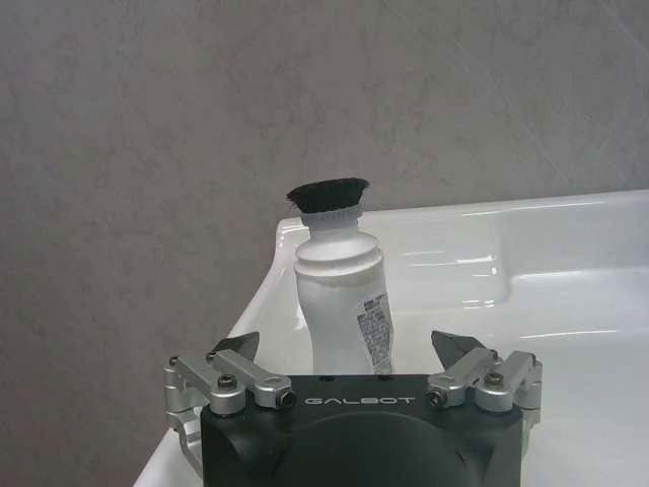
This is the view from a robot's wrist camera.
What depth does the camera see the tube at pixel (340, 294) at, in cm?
About 16.9 cm from the camera.
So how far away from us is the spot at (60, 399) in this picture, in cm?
55.4 cm.
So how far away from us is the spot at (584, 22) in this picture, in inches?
It's about 12.7 in away.
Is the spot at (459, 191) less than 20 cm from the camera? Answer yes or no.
No
